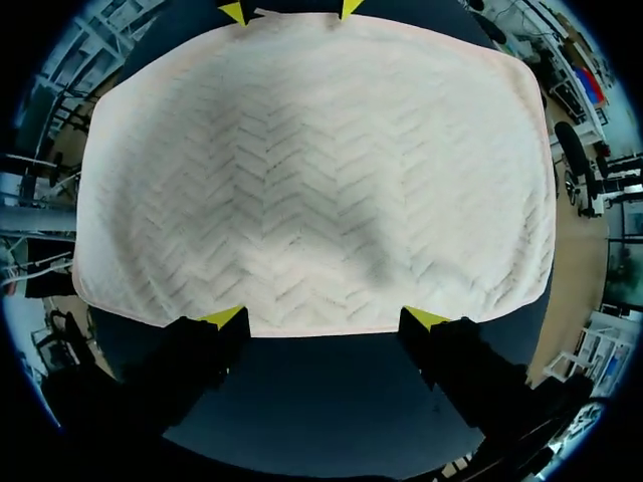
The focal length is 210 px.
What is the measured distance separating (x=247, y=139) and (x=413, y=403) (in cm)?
29.1

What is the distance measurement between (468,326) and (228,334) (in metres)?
0.102

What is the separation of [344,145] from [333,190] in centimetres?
3.7

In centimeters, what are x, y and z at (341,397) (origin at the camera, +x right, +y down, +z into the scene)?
(1.3, 14.5, 15.3)

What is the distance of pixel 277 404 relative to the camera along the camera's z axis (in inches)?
6.00

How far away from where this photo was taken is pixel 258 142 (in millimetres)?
147

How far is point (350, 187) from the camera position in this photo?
0.483 feet

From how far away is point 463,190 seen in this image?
5.83 inches

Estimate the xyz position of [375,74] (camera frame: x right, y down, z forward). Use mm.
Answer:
(44, -148, 147)

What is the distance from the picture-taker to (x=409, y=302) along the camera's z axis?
146 millimetres

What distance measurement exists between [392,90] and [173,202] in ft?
0.706

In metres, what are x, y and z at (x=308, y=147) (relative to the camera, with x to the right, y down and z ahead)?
(-0.013, -0.068, 0.147)

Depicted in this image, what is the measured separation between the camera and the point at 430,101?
0.147 meters

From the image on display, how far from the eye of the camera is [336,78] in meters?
0.147

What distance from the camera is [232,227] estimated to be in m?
0.147

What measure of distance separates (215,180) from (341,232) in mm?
107

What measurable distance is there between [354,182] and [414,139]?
0.065 m

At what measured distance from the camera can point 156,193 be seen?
0.486 feet
